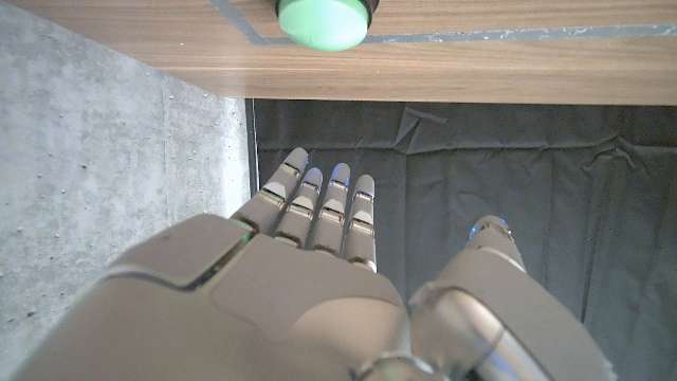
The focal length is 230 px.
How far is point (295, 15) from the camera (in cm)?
16.6
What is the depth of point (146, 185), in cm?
39.2
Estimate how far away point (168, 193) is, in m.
0.437
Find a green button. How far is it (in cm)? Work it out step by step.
Pixel: (325, 24)
Edges: (280, 25), (367, 25)
Apparent size = 367 - 280 = 87 px
Real size: about 6.5 cm
Distance from the camera = focal length * real size / apparent size = 230 * 6.5 / 87 = 17.2 cm
